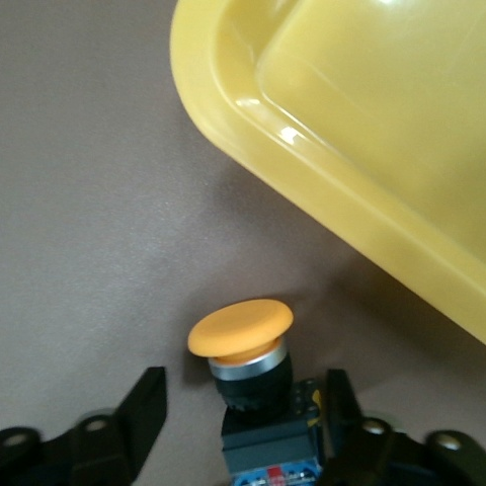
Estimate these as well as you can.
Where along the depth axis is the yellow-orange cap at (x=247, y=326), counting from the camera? about 0.140 metres
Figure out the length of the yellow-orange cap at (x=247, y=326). about 0.039 metres
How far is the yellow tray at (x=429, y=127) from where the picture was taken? about 0.148 metres
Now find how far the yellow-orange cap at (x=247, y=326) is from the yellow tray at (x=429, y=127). about 0.101 metres
